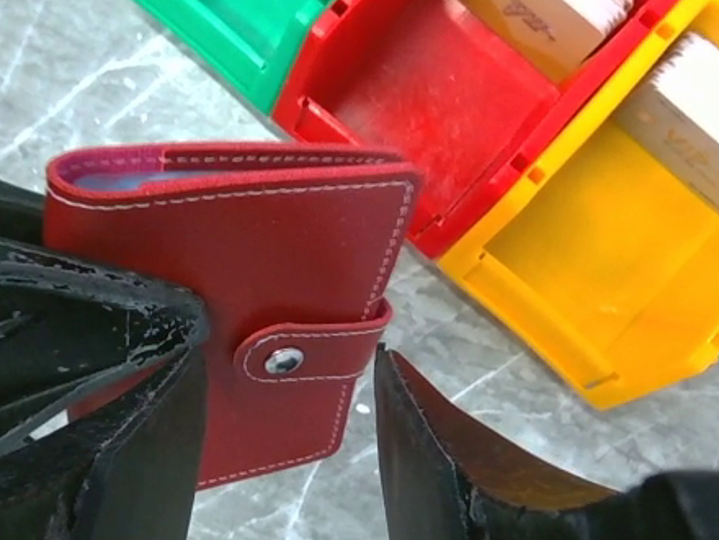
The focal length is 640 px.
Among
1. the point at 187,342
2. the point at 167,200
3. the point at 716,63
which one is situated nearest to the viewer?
the point at 167,200

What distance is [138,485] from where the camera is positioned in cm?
8.9

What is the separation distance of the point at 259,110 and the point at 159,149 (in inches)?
9.43

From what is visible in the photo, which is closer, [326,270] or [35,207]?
[35,207]

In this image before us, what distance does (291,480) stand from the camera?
38.1 centimetres

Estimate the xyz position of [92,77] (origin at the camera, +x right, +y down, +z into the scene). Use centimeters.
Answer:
(-16.5, -11.9, 38.6)

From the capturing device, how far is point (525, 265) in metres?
0.381

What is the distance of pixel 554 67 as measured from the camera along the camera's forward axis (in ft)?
1.222

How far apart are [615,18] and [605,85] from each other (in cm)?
4.8

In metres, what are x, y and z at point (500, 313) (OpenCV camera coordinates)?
(0.075, 0.023, 0.348)

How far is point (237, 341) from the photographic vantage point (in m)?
0.148

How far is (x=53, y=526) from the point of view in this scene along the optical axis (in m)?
0.060

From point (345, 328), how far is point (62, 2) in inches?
13.53

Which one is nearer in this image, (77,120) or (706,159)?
(706,159)

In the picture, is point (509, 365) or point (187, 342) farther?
point (509, 365)

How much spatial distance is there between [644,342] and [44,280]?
318 mm

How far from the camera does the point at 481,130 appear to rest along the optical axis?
0.381 metres

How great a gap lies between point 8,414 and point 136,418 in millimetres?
43

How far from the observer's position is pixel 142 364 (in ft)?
0.438

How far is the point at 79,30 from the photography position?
0.387 meters

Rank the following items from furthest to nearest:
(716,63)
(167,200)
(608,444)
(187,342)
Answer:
(608,444), (716,63), (187,342), (167,200)

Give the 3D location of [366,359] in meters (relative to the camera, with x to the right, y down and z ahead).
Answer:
(0.002, 0.024, 0.171)

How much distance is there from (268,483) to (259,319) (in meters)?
0.264
